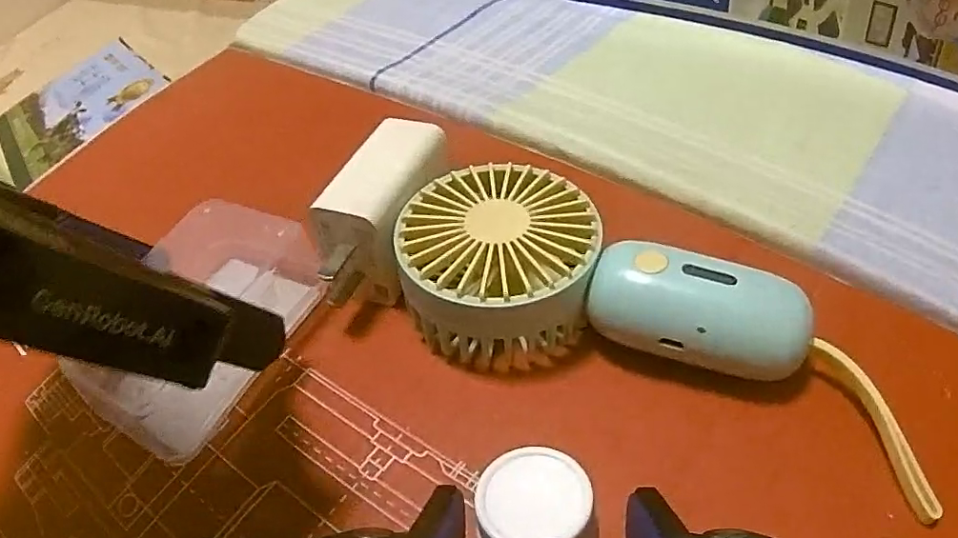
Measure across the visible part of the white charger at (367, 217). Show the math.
True size ≈ 6.8 cm
Edges: (334, 305), (406, 119)
Size in the image = sqrt((406 - 334)^2 + (305 - 119)^2) = 199 px
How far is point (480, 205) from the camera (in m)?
0.216
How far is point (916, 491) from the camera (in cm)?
17.7
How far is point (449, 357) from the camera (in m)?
0.223
